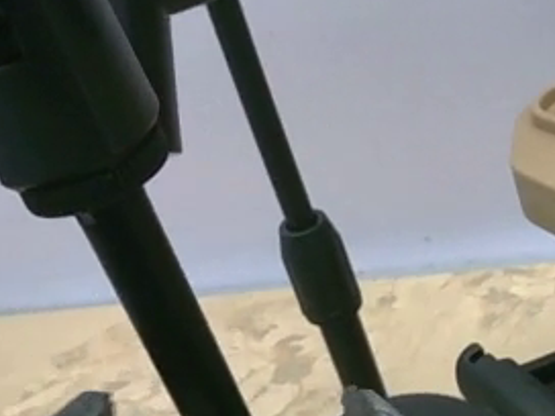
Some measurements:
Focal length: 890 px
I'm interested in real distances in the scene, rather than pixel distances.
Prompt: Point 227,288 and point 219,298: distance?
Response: My estimate is 1.0 inches.

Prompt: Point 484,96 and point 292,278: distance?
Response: My estimate is 8.8 inches.

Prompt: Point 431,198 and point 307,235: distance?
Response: My estimate is 9.7 inches.

